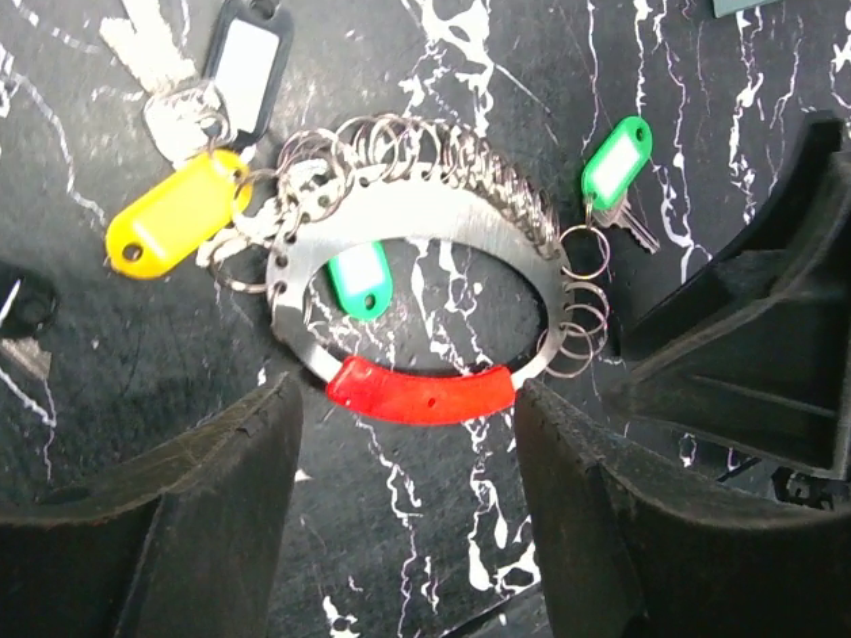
Pushing the yellow key at (187, 207) rightward: does that bring it nearer the image centre?
[A] no [B] yes
B
In standard pixel coordinates, does the yellow key at (187, 207) have a larger x-coordinate than the red plastic segment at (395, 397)?
[A] yes [B] no
B
If the items were listed from top to bottom as they appear in the image, would the small green tag at (359, 268) come after the red plastic segment?
[A] yes [B] no
B
